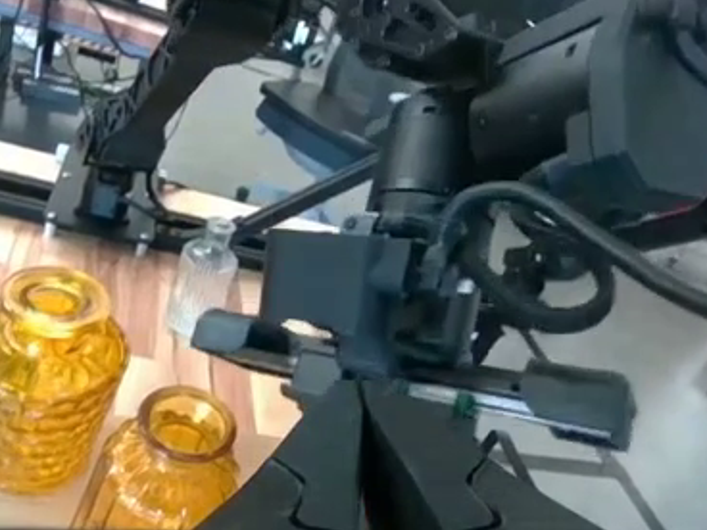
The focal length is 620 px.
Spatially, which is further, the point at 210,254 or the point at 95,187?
the point at 95,187

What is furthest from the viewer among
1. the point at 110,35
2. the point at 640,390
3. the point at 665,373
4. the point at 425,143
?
the point at 665,373

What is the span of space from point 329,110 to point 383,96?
240mm

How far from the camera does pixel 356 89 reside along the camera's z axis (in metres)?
2.669

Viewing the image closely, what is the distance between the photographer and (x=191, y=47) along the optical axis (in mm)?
512

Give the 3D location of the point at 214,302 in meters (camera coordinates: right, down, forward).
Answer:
(-0.152, 0.041, 0.667)

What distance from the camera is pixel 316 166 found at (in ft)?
8.006

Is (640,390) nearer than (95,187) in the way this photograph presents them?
No

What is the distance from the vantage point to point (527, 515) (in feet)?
0.201

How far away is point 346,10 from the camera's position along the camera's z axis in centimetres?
29.2

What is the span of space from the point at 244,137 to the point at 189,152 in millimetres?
310

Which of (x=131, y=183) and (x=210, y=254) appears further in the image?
(x=131, y=183)

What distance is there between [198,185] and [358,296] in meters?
2.796

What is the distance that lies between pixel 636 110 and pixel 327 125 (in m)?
2.220

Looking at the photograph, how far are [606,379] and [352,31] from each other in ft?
0.607

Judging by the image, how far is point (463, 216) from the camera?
0.232m

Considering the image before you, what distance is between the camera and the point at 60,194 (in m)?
0.742

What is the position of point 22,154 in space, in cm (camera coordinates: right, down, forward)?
(-45.0, -15.0, 81.9)

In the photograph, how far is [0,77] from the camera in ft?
8.774

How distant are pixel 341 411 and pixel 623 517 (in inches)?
91.34

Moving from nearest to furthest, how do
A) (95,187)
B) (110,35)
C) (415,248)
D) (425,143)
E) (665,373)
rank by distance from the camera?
(415,248) → (425,143) → (95,187) → (110,35) → (665,373)

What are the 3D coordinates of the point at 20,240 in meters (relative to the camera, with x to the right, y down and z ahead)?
(-0.375, -0.027, 0.674)

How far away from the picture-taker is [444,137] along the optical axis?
0.264 m
